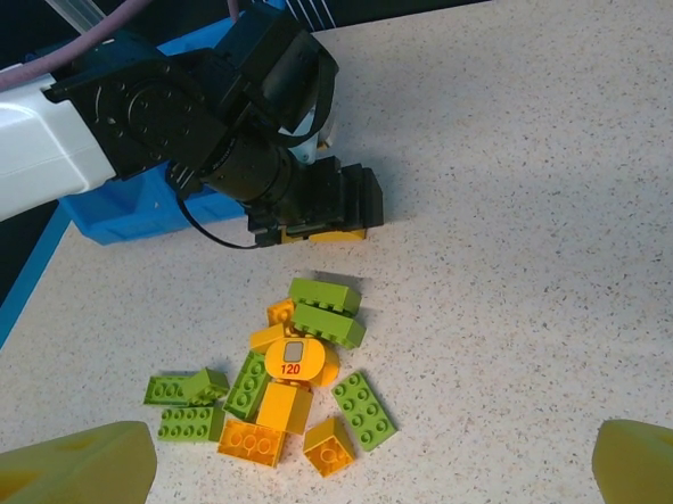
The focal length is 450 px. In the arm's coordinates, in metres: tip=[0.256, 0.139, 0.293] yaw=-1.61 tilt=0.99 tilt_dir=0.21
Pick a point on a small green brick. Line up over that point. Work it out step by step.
Small green brick: at (343, 330)
Spot straight below the gripper: (511, 491)
Offset right in the image ≈ -0.123 m
Offset up in the image ≈ 0.133 m
Image right, in the arm's axes = (cos(yaw), sin(yaw)) = (cos(-1.61), sin(-1.61)) = (-0.039, -0.999)
Image up, in the arm's axes = (-sin(yaw), cos(yaw)) = (0.999, -0.039)
Move = offset right × image right + offset up × image up = -0.123 × (-0.039, -0.999) + 0.133 × (0.999, -0.039) = (0.138, 0.118) m
Target = tip + move = (0.256, 0.139) + (0.138, 0.118) = (0.394, 0.257) m
Length of the move = √(0.138² + 0.118²) = 0.182 m
Lined up before the move (within 0.02 m)? 0.182 ≥ 0.02, so no
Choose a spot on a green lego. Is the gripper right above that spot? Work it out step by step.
Green lego: at (362, 410)
Spot straight below the gripper: (511, 491)
Offset right in the image ≈ -0.114 m
Offset up in the image ≈ 0.067 m
Image right, in the arm's axes = (cos(yaw), sin(yaw)) = (cos(-1.61), sin(-1.61)) = (-0.039, -0.999)
Image up, in the arm's axes = (-sin(yaw), cos(yaw)) = (0.999, -0.039)
Move = offset right × image right + offset up × image up = -0.114 × (-0.039, -0.999) + 0.067 × (0.999, -0.039) = (0.071, 0.111) m
Target = tip + move = (0.256, 0.139) + (0.071, 0.111) = (0.327, 0.250) m
Length of the move = √(0.071² + 0.111²) = 0.132 m
Lined up (within 0.02 m)? 0.132 ≥ 0.02, so no
